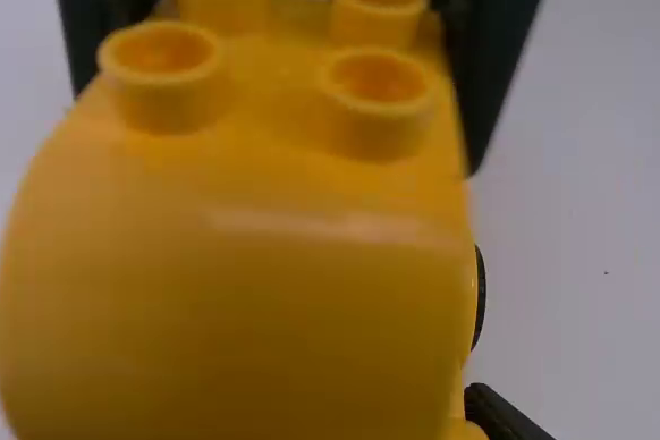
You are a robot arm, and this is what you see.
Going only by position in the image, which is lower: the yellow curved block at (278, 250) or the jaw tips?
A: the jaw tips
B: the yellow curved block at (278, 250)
A

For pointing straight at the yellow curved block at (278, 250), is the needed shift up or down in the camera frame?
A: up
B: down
A

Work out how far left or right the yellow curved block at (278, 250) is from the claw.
Left 0.3 centimeters.

